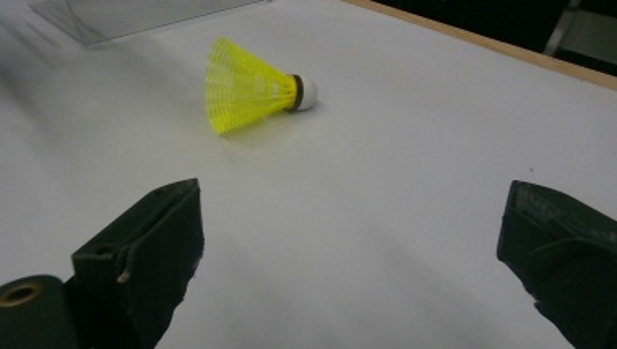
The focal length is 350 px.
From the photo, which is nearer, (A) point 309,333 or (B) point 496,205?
(A) point 309,333

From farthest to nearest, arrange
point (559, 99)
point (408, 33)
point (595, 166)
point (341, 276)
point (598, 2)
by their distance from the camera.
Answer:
point (598, 2), point (408, 33), point (559, 99), point (595, 166), point (341, 276)

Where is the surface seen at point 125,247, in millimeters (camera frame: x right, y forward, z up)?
(-32, 62, -13)

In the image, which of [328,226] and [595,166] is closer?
[328,226]

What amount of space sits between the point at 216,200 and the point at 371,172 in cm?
9.9

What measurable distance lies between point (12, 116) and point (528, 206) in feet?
1.081

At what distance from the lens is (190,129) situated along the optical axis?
0.258 m

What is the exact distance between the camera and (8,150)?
9.24 inches

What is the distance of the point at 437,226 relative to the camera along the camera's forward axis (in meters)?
0.199

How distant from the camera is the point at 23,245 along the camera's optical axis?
18.1 centimetres

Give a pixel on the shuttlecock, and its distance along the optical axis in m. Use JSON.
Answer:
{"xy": [250, 86], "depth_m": 0.247}

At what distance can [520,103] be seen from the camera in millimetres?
308

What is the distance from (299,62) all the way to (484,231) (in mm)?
232

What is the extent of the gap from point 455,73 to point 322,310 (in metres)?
0.280

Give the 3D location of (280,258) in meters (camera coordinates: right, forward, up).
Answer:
(-0.014, 0.180, -0.043)

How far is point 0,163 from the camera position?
0.226m

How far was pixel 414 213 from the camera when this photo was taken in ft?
0.677

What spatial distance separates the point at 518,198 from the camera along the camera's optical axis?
0.082 meters
